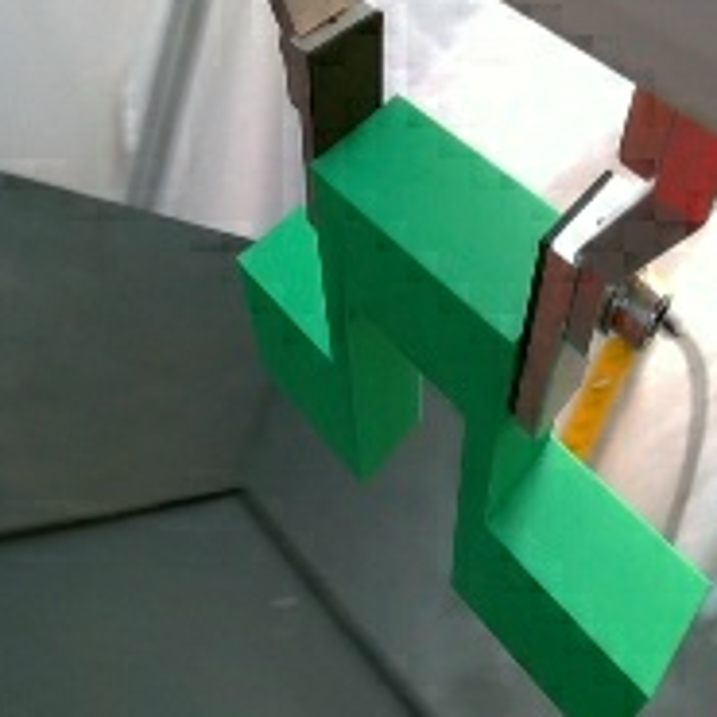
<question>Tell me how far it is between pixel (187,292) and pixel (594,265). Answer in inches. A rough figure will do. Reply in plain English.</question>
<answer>Pixel (187,292) and pixel (594,265) are 22 inches apart.</answer>
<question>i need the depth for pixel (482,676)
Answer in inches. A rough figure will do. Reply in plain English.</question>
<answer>Seen from the camera, pixel (482,676) lies at a depth of 20 inches.</answer>
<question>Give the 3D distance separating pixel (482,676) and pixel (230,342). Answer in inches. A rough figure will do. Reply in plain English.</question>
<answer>A string stretched from pixel (482,676) to pixel (230,342) would measure 14 inches.</answer>
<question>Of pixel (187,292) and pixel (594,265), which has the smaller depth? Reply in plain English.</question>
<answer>Of pixel (594,265) and pixel (187,292), the one nearer the lens is pixel (594,265).</answer>
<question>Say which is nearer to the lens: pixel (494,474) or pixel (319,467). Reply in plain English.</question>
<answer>Between pixel (494,474) and pixel (319,467), the one more in the foreground is pixel (494,474).</answer>
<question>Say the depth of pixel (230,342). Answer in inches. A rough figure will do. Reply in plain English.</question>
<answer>Relative to the camera, pixel (230,342) sits at a depth of 25 inches.</answer>
